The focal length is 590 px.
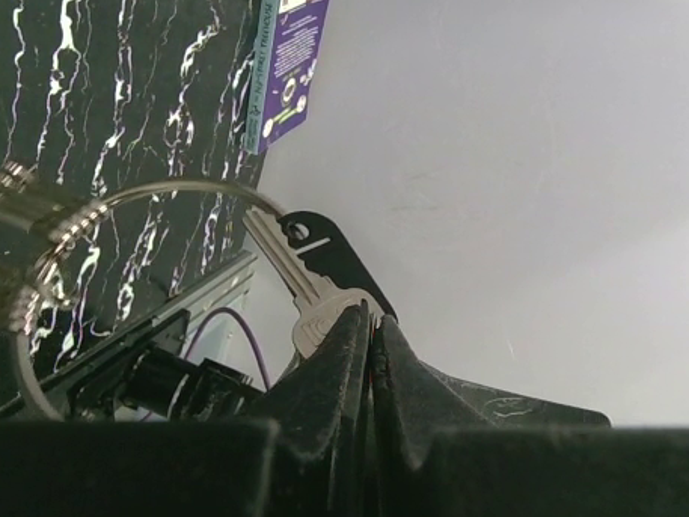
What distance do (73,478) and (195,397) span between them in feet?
1.923

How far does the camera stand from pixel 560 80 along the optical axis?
68.5 centimetres

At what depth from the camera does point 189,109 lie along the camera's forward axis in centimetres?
54.1

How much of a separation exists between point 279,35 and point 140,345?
1.156 ft

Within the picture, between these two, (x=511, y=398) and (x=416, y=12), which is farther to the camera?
(x=416, y=12)

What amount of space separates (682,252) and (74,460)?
79.2 cm

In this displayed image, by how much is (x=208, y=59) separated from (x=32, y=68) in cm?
21.2

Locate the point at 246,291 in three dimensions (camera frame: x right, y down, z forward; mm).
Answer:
(-146, 50, 899)

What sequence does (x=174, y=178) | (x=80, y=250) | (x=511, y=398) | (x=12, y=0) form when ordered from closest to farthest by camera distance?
(x=511, y=398) < (x=12, y=0) < (x=80, y=250) < (x=174, y=178)

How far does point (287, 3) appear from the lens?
1.983ft

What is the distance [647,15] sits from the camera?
0.638 metres

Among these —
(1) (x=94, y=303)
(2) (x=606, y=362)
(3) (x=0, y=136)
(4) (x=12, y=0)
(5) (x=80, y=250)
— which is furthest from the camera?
(2) (x=606, y=362)

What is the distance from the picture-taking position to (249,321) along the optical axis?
0.925 m

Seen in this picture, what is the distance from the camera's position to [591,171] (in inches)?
27.71

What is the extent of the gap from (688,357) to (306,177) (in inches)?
21.92

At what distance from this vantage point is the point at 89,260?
1.584 ft

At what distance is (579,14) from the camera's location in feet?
2.159

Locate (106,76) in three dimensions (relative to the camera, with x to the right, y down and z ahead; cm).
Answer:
(-16.5, -12.7, 41.4)

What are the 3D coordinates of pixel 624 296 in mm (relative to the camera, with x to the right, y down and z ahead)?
(359, 48, 738)

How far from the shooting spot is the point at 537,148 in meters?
0.716

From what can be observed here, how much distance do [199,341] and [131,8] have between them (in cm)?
47.7

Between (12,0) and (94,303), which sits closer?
(12,0)

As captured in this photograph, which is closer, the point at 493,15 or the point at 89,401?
the point at 89,401
